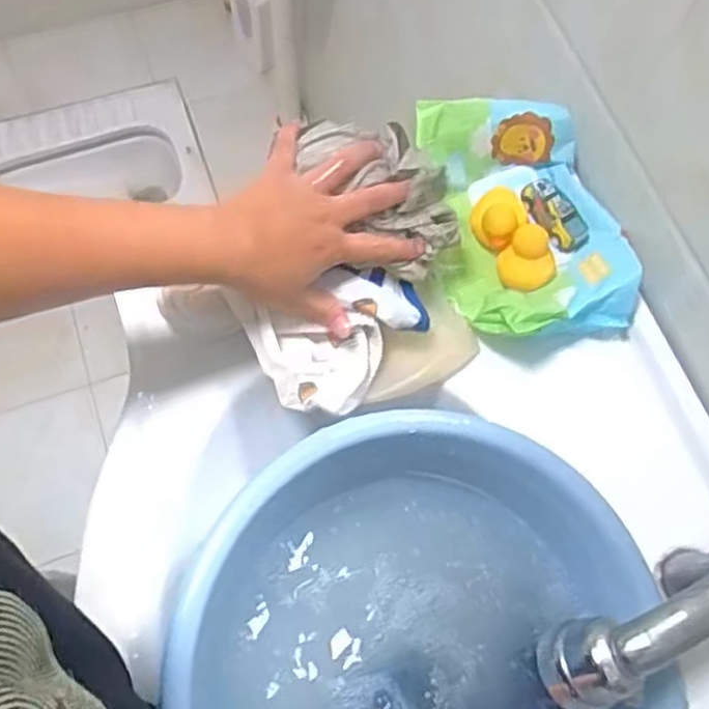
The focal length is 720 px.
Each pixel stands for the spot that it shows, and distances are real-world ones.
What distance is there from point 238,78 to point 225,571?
1.54 m

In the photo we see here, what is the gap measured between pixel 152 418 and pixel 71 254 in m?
0.20

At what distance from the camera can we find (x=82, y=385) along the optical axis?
143.3 cm

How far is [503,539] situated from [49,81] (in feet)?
6.00

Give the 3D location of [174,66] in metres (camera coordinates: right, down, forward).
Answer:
(-0.470, -0.750, 1.864)

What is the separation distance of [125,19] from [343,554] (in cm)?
178.0

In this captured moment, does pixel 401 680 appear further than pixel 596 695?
Yes

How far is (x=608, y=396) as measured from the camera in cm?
65.6

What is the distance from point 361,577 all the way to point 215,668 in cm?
12.3

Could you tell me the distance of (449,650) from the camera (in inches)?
21.11

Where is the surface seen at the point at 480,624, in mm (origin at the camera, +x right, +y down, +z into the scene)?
(95, 203, 545)

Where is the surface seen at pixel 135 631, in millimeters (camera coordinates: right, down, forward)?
(-157, 198, 514)

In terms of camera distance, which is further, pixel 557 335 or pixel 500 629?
pixel 557 335

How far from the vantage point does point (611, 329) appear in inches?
23.89

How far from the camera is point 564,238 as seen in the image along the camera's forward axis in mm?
606

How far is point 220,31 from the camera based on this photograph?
1.83 m

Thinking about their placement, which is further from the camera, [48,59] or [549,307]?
[48,59]

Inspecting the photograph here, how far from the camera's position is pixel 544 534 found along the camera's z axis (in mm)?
556

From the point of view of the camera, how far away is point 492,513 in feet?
1.87

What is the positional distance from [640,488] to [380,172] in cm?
35.3

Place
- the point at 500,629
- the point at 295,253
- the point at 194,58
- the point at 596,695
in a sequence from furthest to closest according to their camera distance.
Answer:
the point at 194,58, the point at 500,629, the point at 295,253, the point at 596,695

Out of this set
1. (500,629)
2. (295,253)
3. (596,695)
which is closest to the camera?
(596,695)

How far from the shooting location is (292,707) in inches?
20.20
